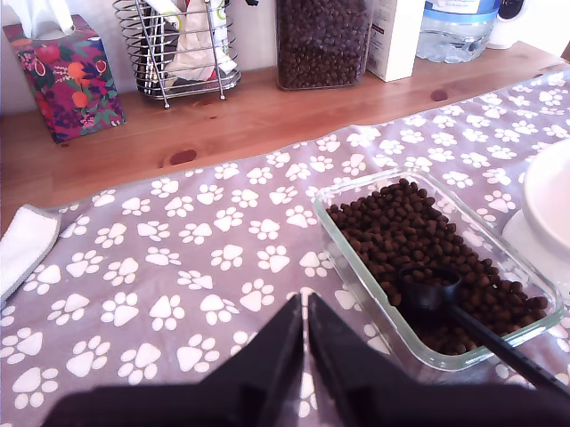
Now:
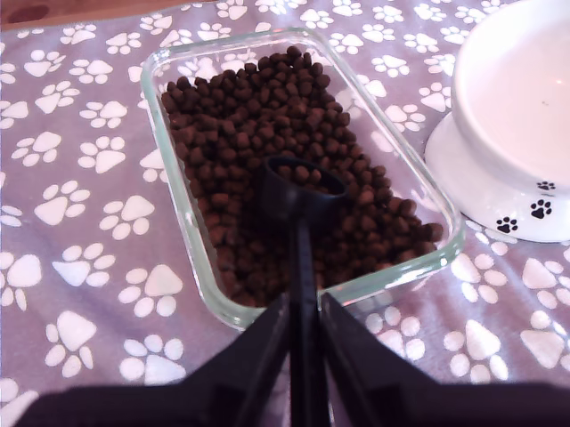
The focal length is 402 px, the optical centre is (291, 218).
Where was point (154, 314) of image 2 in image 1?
hidden
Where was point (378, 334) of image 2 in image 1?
[506, 378]
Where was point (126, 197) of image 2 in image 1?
[298, 288]
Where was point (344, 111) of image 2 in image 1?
[450, 222]
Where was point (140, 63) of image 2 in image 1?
[276, 190]
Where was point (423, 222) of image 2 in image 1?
[529, 296]
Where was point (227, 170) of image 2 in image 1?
[384, 266]
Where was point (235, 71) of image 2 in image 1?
[365, 197]
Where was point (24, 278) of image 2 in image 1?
hidden
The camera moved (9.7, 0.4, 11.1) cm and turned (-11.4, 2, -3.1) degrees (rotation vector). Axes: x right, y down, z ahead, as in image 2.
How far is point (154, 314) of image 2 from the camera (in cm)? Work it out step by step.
Match in image 1: hidden, so can't triangulate
Depth by eye ~ 21.1 cm
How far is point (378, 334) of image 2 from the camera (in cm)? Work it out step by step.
Match in image 1: (506, 378)
Lens distortion: small
Without the rotation = (506, 378) rotated by (11.4, -2, 3.1) degrees = (470, 299)
Disparity in x = 470 - 378 = 92 px
Pixels from centre = 470 - 291 = 179 px
Depth = (focal length * move right - pixels from centre * move ahead) / disparity = (402 * 9.7 - 179 * 11.1) / 92 = (3899.4 - 1986.9) / 92 = 1912.5 / 92 = 20.8 cm
